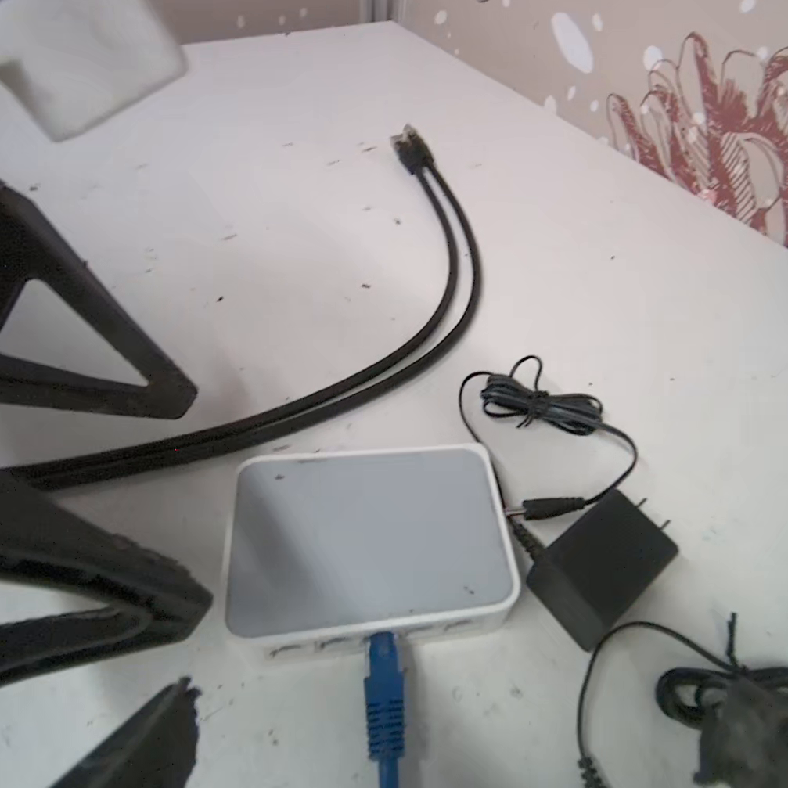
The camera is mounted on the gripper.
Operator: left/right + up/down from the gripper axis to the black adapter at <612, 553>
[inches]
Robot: Right: 2.4 inches / down: 2.0 inches
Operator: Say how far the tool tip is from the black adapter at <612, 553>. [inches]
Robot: 4.9 inches
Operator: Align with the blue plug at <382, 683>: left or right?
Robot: Left
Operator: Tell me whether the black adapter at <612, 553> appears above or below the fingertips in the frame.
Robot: Above
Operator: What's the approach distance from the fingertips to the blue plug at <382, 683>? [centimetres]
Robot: 5.5 centimetres
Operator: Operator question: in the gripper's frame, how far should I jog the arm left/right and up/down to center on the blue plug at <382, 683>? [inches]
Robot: Left: 0.9 inches / down: 2.6 inches
